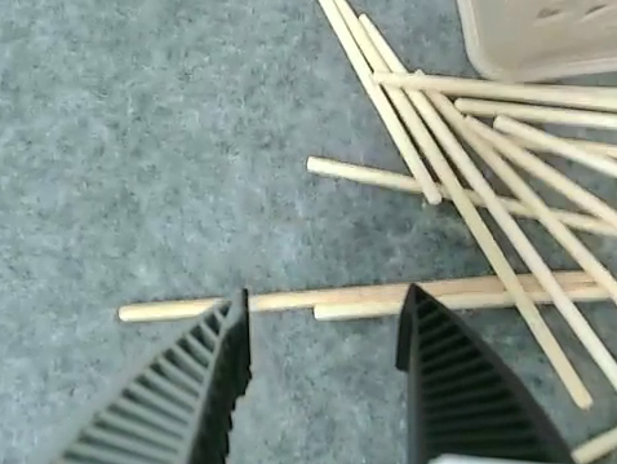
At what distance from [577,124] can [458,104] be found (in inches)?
1.81

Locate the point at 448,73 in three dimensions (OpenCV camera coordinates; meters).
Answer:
(0.055, -0.063, 0.228)

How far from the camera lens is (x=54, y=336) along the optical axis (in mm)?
226

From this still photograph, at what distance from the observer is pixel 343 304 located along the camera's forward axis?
0.713 ft

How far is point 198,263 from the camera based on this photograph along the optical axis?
0.23 m

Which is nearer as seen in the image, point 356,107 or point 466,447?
point 466,447

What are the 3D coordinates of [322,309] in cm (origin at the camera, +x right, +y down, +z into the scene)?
(0.5, 2.9, 21.8)

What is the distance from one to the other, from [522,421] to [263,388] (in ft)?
0.47

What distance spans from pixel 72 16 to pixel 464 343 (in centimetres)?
21.0

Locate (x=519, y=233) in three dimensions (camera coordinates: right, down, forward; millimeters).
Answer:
(78, 0, 214)

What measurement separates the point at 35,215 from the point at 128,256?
0.134 feet

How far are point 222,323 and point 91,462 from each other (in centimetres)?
4.0

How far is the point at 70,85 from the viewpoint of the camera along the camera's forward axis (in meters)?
0.24

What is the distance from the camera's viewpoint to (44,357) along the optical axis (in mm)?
226

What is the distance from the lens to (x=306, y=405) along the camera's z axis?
0.22 metres

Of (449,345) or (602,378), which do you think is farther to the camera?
(602,378)

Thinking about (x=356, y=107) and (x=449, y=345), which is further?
(x=356, y=107)

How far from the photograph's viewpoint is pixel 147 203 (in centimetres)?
22.8

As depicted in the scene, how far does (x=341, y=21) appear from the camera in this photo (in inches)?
9.10

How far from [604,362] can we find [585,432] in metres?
0.03

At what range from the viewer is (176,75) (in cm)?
23.3
